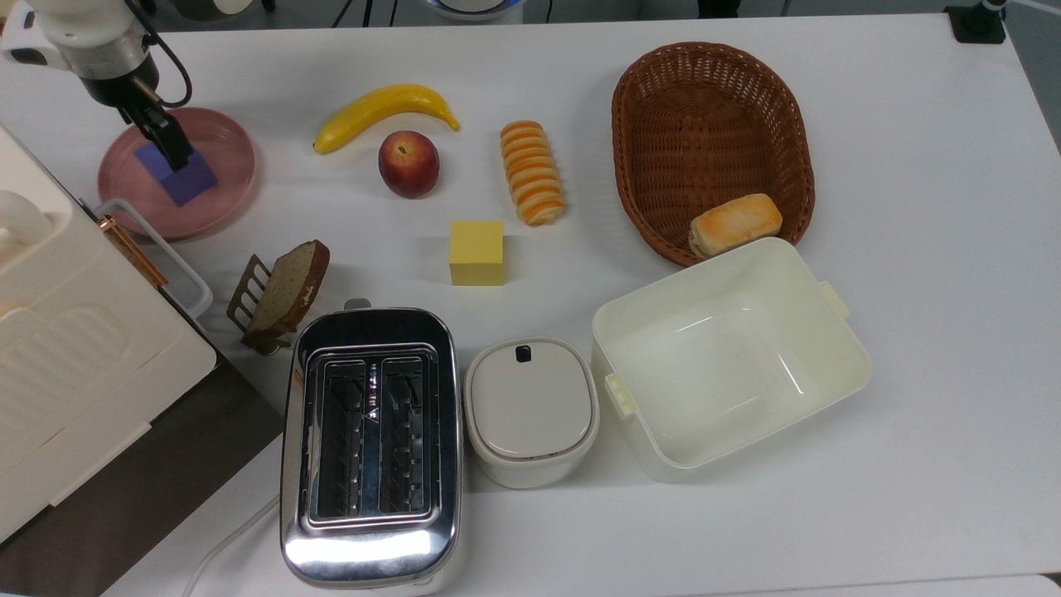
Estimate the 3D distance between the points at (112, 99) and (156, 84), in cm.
4.8
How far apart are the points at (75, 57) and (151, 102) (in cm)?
10.1
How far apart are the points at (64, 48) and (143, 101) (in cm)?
10.3
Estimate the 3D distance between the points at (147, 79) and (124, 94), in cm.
2.8
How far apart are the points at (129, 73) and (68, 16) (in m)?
0.109
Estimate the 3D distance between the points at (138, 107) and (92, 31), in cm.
12.0
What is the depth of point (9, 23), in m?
0.716
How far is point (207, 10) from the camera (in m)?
0.678
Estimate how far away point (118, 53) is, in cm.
71.8
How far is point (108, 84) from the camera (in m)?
0.751
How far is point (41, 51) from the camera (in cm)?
70.9
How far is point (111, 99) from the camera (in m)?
0.774
